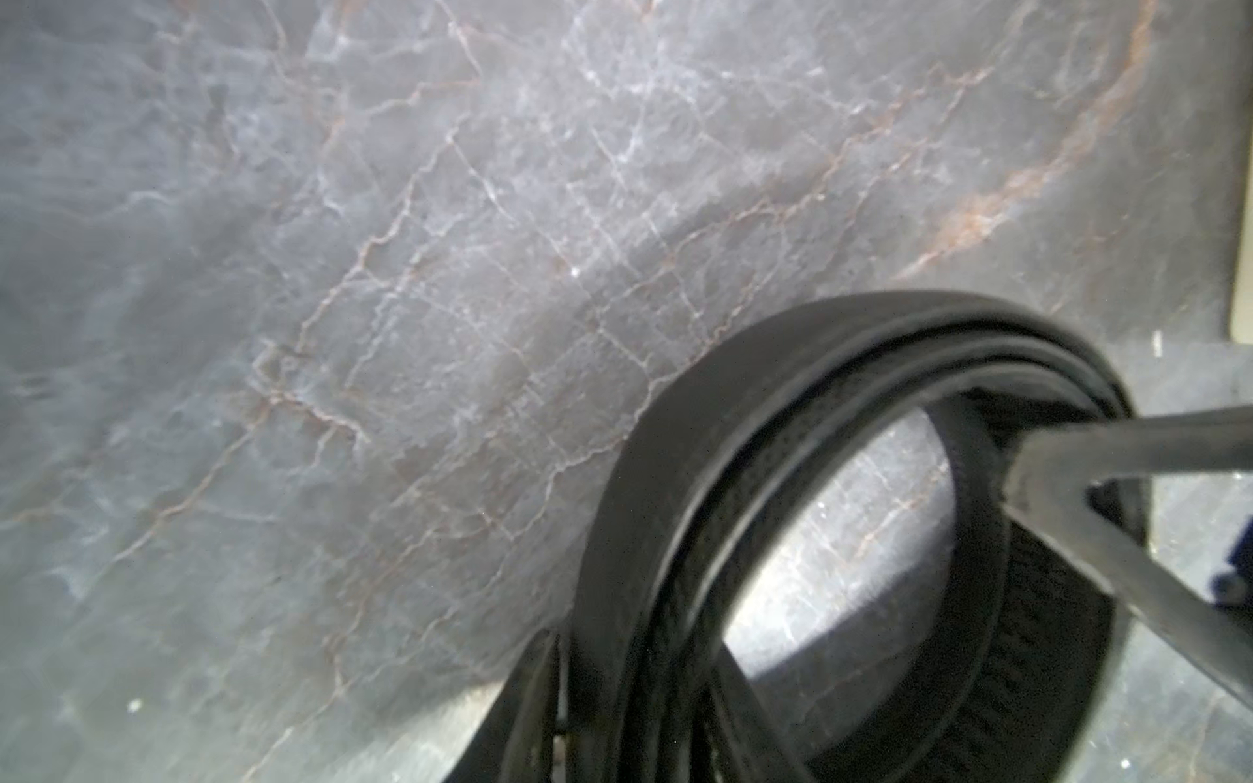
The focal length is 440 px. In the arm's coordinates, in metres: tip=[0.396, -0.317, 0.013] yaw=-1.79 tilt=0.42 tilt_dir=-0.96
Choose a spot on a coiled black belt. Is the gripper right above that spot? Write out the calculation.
Coiled black belt: pixel (1020, 691)
Spot straight below the gripper: (623, 644)
Error right in the picture ≈ 0.119 m
Error up in the picture ≈ -0.037 m
Picture right, in the arm's axes = (cos(yaw), sin(yaw)) = (cos(-1.79), sin(-1.79)) = (-0.217, -0.976)
Picture up, in the arm's axes = (-sin(yaw), cos(yaw)) = (0.976, -0.217)
Move = error right · picture right + error up · picture up = 0.119 · (-0.217, -0.976) + (-0.037) · (0.976, -0.217) = (-0.062, -0.108) m
Target = tip + move = (0.396, -0.317) + (-0.062, -0.108) = (0.334, -0.425) m
Length of the move = √((-0.062)² + (-0.108)²) = 0.125 m
Lined up (within 0.02 m)? 0.125 ≥ 0.02, so no
